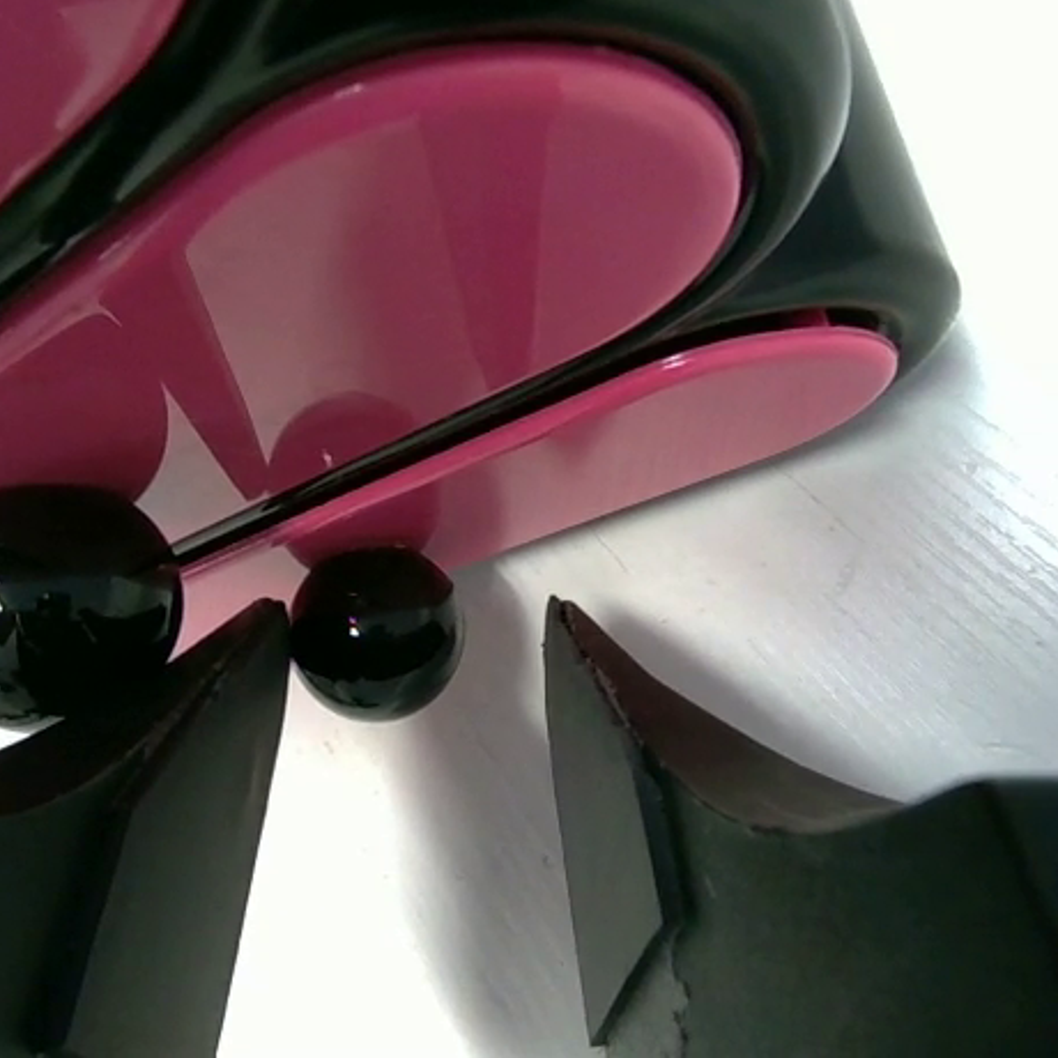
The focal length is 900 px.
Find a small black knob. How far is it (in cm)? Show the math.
Position in the image: (373, 631)
Edges: (290, 632), (461, 632)
Size in pixels = 461 - 290 = 171 px
Actual size: about 2.7 cm
Depth = focal length * actual size / size in pixels = 900 * 2.7 / 171 = 14.2 cm
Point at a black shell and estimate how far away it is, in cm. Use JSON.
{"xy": [819, 93], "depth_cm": 6.8}
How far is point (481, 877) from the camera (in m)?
0.174
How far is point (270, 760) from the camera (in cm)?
13.0
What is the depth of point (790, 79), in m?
0.066
